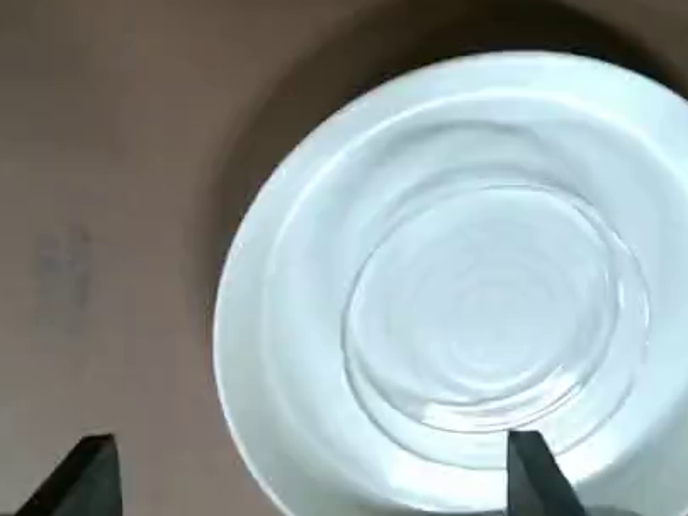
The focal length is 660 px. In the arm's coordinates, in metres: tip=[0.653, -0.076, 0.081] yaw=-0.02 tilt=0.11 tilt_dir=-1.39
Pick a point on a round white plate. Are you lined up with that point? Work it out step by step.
Round white plate: pixel (486, 163)
Spot straight below the gripper: (326, 324)
Gap right in the image: about 0.053 m
Gap up in the image: about 0.054 m
Image right, in the arm's axes = (cos(yaw), sin(yaw)) = (cos(-0.02), sin(-0.02)) = (1.000, -0.020)
Image up, in the arm's axes = (-sin(yaw), cos(yaw)) = (0.020, 1.000)
Move = gap right * image right + gap up * image up = 0.053 * (1.000, -0.020) + 0.054 * (0.020, 1.000) = (0.054, 0.053) m
New position = tip + move = (0.653, -0.076) + (0.054, 0.053) = (0.707, -0.023) m
Length of the move = sqrt(0.054^2 + 0.053^2) = 0.076 m
Lined up (within 0.02 m)? 0.076 >= 0.02, so no
